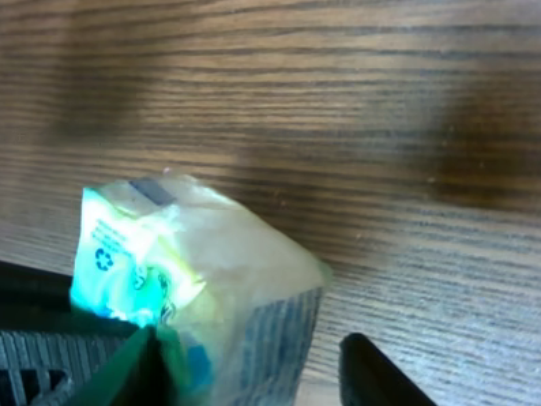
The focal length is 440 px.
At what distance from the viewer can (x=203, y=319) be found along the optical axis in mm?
79

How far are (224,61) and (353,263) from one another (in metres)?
0.08

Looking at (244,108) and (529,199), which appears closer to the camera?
(529,199)

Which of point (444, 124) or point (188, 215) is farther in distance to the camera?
point (444, 124)

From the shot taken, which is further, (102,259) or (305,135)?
(305,135)

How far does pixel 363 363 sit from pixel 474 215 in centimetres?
6.3

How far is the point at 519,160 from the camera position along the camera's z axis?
0.11 meters

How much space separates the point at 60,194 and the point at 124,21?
8.6 centimetres

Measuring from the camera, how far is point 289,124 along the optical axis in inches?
5.48

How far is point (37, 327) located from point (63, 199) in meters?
0.13

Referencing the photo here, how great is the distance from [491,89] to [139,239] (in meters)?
0.09

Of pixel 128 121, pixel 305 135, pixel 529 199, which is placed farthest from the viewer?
pixel 128 121

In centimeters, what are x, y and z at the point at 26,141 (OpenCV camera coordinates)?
(-11.3, -2.9, 20.1)

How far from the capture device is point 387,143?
127 millimetres

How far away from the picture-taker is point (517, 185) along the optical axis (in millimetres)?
115

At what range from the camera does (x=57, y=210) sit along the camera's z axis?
0.667ft

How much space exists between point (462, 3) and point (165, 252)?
0.308 ft

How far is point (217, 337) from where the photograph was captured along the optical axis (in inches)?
3.12

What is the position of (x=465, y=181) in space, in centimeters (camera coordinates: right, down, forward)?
(5.3, -0.6, 12.0)

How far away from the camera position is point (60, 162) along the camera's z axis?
194mm

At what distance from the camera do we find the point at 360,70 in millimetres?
125

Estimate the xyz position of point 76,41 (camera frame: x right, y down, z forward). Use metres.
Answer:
(-0.076, -0.064, 0.171)

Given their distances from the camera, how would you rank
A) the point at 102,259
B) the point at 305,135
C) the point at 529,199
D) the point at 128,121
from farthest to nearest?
the point at 128,121 → the point at 305,135 → the point at 529,199 → the point at 102,259
